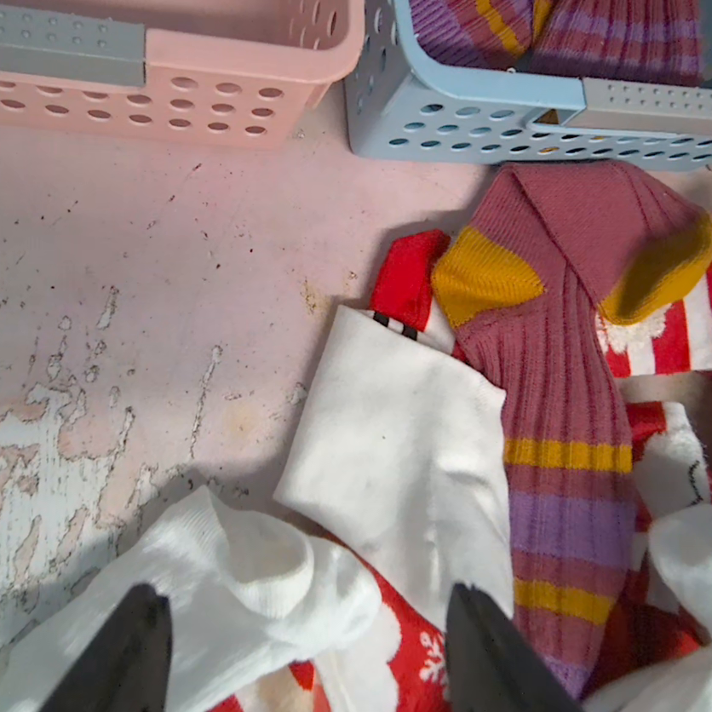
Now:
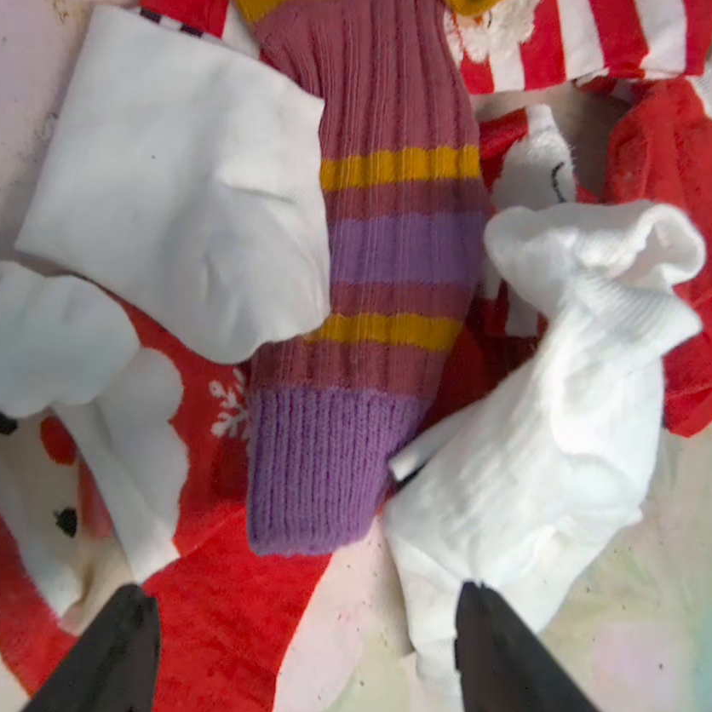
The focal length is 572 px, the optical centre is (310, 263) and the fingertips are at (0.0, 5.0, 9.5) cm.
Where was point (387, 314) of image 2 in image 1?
[557, 585]
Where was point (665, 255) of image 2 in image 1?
out of view
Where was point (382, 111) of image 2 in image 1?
[553, 407]
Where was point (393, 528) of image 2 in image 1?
out of view
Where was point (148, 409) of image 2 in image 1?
[373, 651]
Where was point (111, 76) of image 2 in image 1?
[353, 367]
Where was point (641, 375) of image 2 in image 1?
out of view
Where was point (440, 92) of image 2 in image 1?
[600, 397]
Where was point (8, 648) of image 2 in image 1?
out of view
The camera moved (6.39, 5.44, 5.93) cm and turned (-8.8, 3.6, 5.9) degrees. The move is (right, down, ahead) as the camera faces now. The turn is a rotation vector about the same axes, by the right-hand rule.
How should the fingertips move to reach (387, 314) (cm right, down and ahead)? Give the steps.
Same point in image 1: (557, 585)
Lens distortion: small
Corrected for the turn = (557, 585) rotated by (8.8, -3.6, -5.9) degrees = (525, 449)
Parallax in x = 525 - 387 = 138 px
Pixels from centre = 525 - 310 = 215 px
Depth = (focal length × move right - pixels from centre × move ahead) / parallax = (572 × 6.39 - 215 × 5.93) / 138 = (3655.08 - 1274.95) / 138 = 2380.13 / 138 = 17.2 cm
Right of the camera = (x - centre x) × depth / focal length = (387 - 310) × 17.2 / 572 = 2.3 cm
Down from the camera = (y - centre y) × depth / focal length = (314 - 263) × 17.2 / 572 = 1.5 cm
Offset = (right, down, depth) - fingertips = (2.3, 1.5, 17.2) - (0.0, 5.0, 9.5) = (2.3, -3.5, 7.7) cm
Between the fingers? no
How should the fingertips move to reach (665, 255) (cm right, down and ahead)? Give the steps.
Same point in image 1: out of view, so can't triangulate
Depth ≈ 15.6 cm
Right of the camera = (x - centre x) × depth / focal length = (665 - 310) × 15.6 / 572 = 9.7 cm
Down from the camera = (y - centre y) × depth / focal length = (255 - 263) × 15.6 / 572 = -0.2 cm
Offset = (right, down, depth) - fingertips = (9.7, -0.2, 15.6) - (0.0, 5.0, 9.5) = (9.7, -5.2, 6.1) cm
Between the fingers? no
